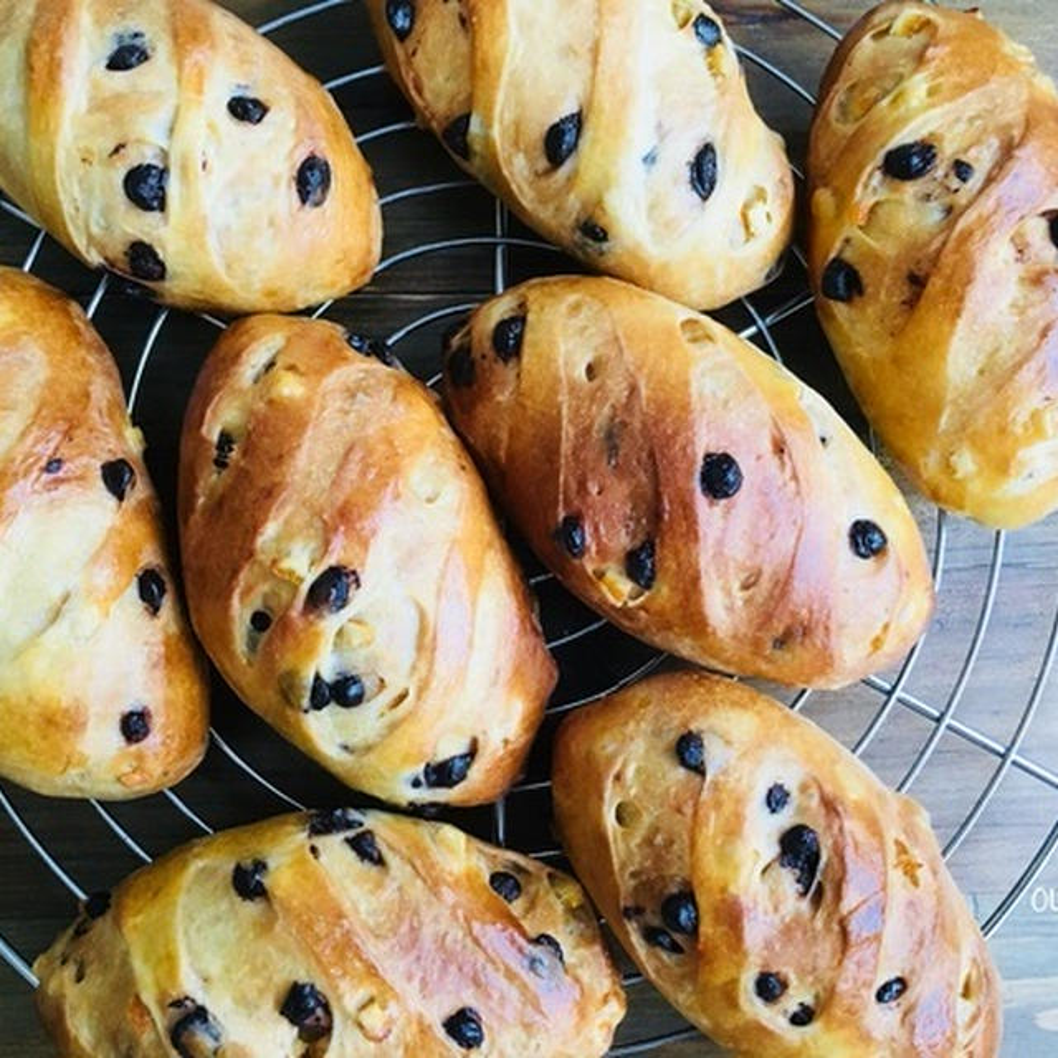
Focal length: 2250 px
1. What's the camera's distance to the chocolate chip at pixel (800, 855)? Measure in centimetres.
Somewhere near 46.9 centimetres.
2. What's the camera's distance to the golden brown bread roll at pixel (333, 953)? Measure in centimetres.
Somewhere near 45.6 centimetres.
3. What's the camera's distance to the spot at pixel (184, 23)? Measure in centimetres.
Somewhere near 47.1 centimetres.
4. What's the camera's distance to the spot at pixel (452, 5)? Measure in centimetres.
Somewhere near 48.3 centimetres.
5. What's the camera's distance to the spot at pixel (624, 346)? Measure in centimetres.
Somewhere near 47.2 centimetres.
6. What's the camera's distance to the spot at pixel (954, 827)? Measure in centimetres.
Somewhere near 52.3 centimetres.
